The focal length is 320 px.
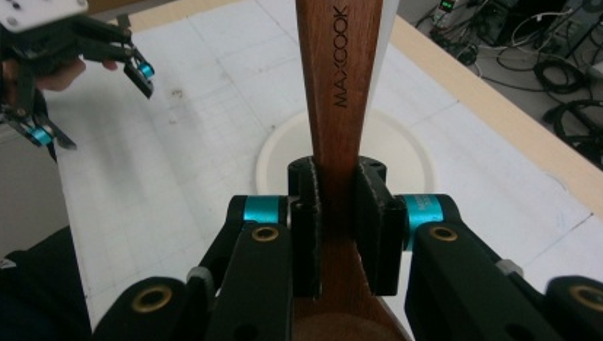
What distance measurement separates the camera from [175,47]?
1.665ft

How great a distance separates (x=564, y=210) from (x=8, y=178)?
1540 mm

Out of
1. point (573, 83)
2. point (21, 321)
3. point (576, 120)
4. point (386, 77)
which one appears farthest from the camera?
point (573, 83)

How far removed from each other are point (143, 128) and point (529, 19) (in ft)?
5.47

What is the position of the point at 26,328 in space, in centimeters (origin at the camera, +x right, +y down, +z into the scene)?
(-30.4, 17.5, 34.8)

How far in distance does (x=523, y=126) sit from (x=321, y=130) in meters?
0.47

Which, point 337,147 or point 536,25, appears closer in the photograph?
point 337,147

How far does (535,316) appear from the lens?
47mm

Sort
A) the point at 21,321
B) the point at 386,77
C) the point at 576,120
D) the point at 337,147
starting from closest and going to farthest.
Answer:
1. the point at 337,147
2. the point at 21,321
3. the point at 386,77
4. the point at 576,120

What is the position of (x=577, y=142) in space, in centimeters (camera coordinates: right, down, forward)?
(94.8, -9.7, 108.0)

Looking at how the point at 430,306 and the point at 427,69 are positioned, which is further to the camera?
the point at 427,69

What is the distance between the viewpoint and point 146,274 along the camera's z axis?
12.48 inches

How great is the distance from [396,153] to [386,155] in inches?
0.50

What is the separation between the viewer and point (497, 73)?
1436mm

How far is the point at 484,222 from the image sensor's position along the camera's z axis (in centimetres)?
34.5

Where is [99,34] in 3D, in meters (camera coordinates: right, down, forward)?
(-0.199, -0.134, 0.310)

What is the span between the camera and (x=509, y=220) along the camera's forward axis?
0.35 metres

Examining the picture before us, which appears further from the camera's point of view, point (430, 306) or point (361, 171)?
point (361, 171)

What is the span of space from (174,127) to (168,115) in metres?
0.02

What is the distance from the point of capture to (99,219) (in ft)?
1.15

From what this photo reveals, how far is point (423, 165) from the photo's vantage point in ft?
1.22

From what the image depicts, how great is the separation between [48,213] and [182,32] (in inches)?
36.04

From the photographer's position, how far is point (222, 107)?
1.441 ft
